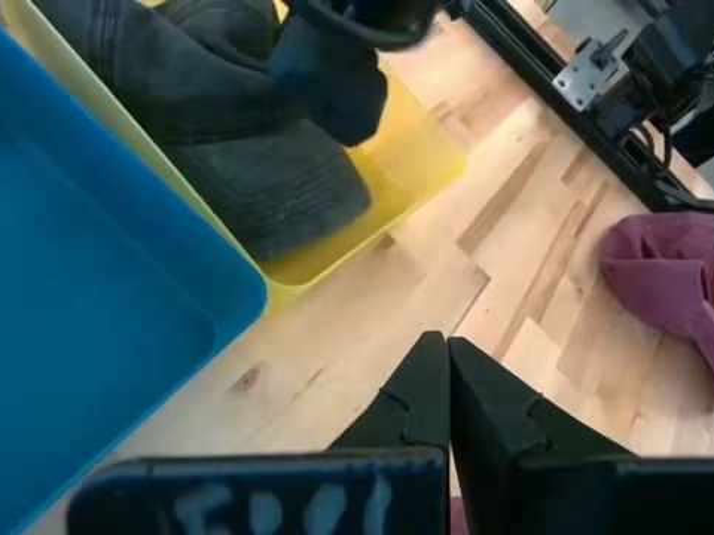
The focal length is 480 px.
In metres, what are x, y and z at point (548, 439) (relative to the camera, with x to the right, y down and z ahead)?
(0.025, 0.022, 0.059)

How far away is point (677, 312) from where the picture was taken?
423 mm

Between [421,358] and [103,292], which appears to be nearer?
[421,358]

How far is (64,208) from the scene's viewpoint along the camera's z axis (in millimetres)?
319

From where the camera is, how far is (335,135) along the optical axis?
286 millimetres

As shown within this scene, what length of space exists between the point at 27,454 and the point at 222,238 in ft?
0.460

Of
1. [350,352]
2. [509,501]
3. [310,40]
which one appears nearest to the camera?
[509,501]

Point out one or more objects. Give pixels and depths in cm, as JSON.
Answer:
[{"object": "yellow bin", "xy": [411, 156], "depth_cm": 41.4}, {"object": "olive hat", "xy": [225, 121], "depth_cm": 30.4}]

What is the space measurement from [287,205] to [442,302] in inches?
6.70

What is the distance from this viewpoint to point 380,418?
0.067 m

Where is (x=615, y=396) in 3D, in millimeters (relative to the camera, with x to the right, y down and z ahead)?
(245, 122, 431)

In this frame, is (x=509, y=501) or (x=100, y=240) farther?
(x=100, y=240)

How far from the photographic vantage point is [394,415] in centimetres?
6.7

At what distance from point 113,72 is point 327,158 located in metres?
0.136

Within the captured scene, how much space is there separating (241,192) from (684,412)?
1.545 feet

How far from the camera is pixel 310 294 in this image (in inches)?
14.56

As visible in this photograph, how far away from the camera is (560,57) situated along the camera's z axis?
582 millimetres

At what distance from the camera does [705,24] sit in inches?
16.48
